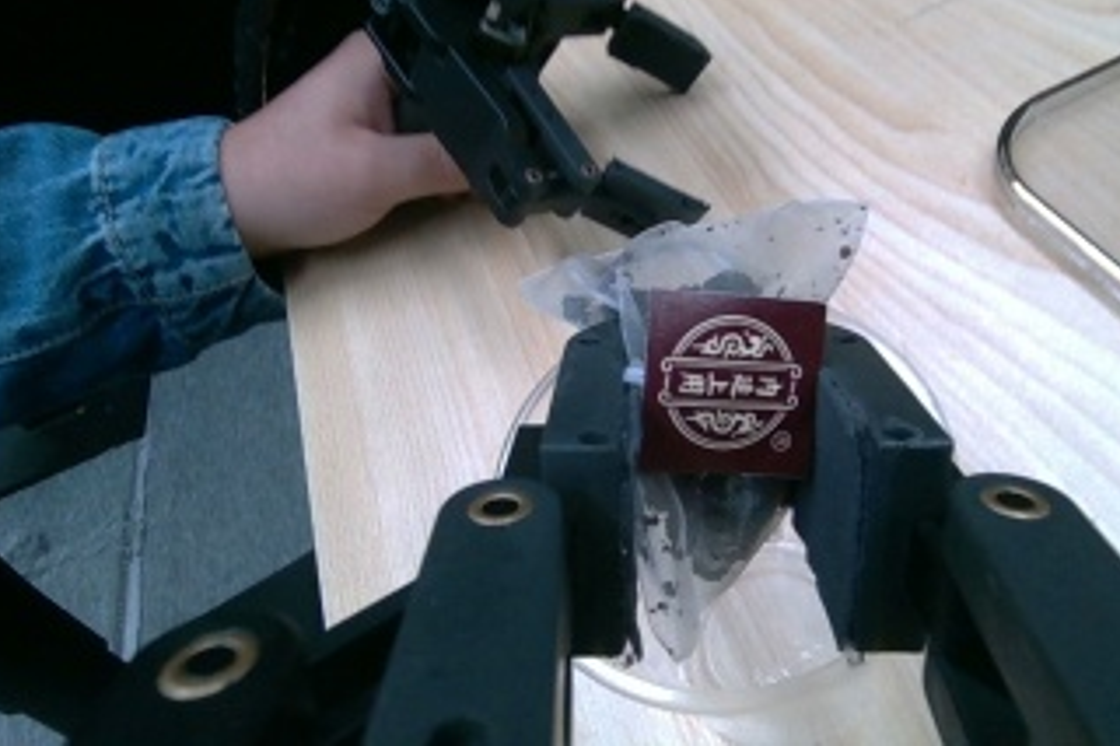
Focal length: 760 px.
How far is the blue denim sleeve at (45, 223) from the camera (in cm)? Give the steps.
Actual size ≈ 9.7 cm
Edges: (17, 129), (96, 387)
Size in the image = sqrt((96 - 17)^2 + (387 - 129)^2) = 270 px
Distance from the camera = focal length * actual size / size in the image = 760 * 9.7 / 270 = 27.3 cm
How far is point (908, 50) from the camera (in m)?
0.321
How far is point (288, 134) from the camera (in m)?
0.276
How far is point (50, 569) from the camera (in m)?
1.080
